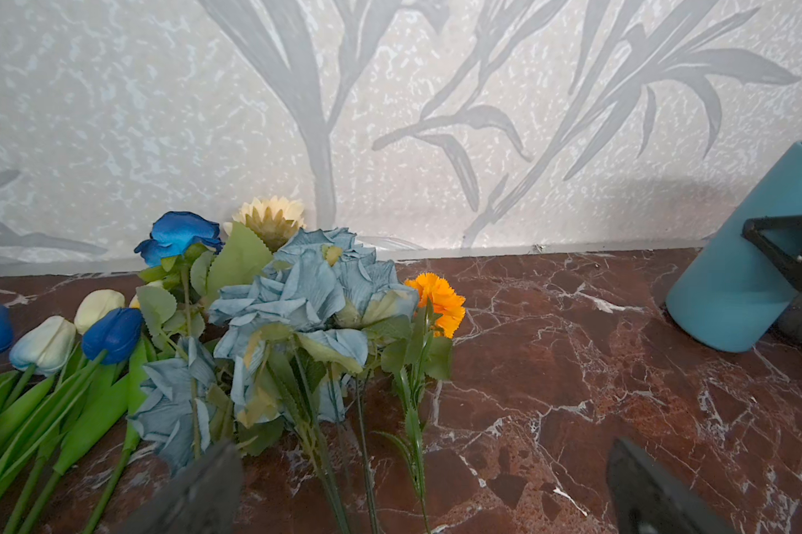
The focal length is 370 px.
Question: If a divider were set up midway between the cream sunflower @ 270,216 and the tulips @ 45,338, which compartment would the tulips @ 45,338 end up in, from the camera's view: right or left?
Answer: Left

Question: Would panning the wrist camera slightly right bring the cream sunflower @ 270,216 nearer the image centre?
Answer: No

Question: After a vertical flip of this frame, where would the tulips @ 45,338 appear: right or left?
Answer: Left

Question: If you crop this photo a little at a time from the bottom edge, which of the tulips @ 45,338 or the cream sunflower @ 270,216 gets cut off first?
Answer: The tulips

